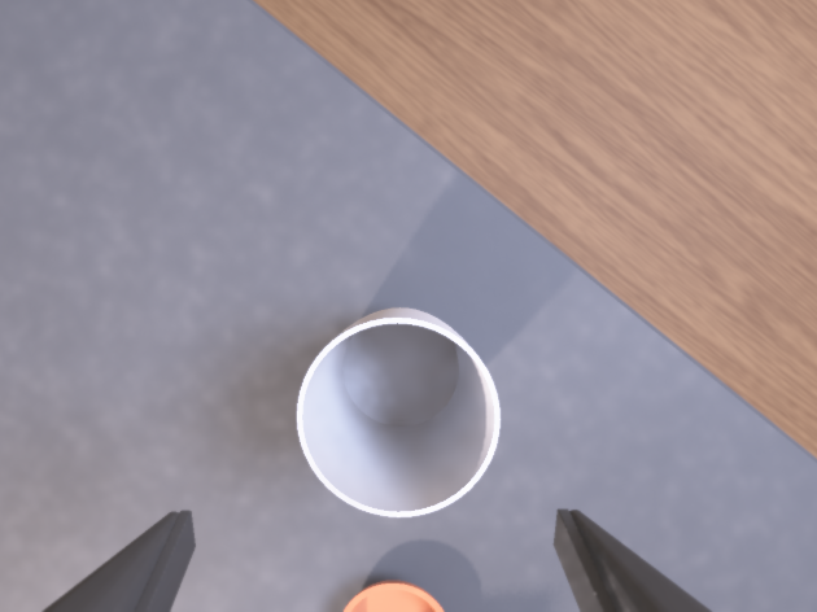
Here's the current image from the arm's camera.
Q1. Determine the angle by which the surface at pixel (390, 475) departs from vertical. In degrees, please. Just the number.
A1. 2

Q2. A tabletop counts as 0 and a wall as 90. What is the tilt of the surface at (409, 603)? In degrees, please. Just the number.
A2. 0

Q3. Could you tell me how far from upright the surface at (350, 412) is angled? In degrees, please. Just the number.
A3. 5

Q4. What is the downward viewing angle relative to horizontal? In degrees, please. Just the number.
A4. 85

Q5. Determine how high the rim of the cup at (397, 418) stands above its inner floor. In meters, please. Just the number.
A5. 0.081

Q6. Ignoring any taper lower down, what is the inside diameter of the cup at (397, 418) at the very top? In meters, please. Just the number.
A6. 0.061

